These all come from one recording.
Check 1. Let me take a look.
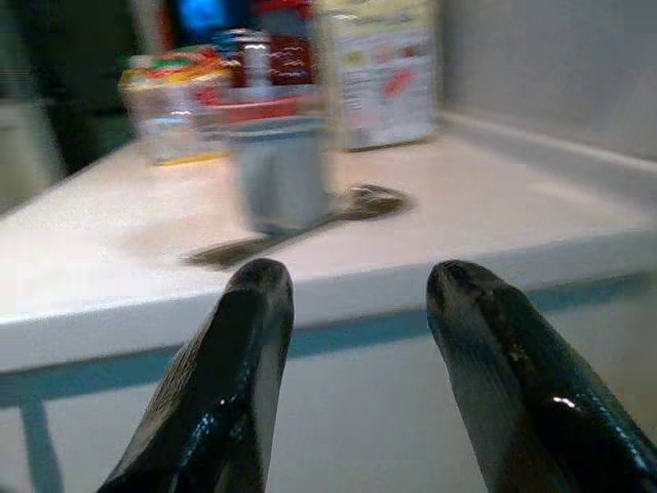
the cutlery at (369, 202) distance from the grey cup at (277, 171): 8.3 cm
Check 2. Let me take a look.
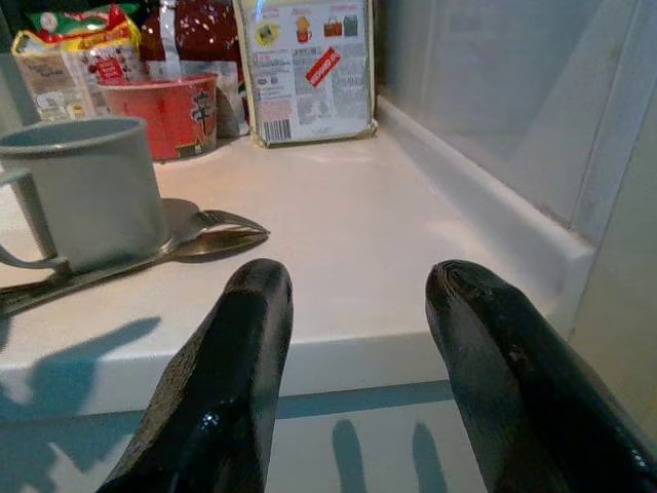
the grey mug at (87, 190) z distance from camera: 22.7 cm
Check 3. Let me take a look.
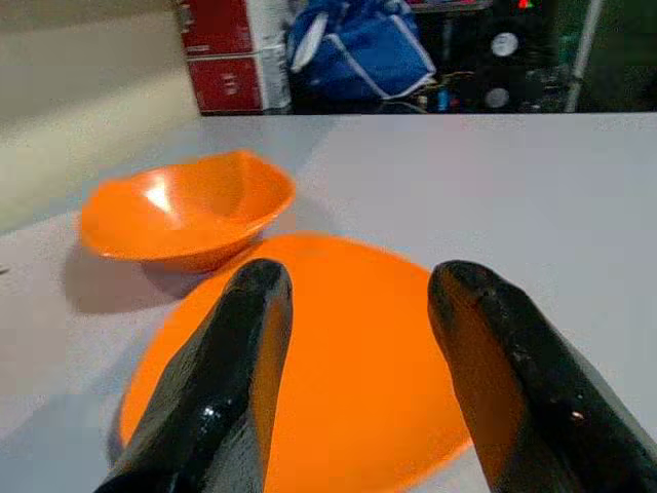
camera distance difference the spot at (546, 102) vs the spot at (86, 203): 41.9 cm
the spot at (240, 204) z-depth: 42.9 cm
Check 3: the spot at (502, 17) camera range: 87.0 cm
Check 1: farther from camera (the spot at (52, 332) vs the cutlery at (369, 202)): the cutlery at (369, 202)
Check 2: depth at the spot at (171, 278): 24.6 cm
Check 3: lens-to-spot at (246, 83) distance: 80.7 cm
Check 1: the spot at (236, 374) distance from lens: 6.1 cm
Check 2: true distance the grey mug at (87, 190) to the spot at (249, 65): 27.8 cm
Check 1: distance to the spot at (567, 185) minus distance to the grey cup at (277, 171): 4.9 cm
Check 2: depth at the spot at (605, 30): 15.9 cm
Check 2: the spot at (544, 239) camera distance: 19.9 cm
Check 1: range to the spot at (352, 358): 30.3 cm
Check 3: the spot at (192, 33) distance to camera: 78.8 cm
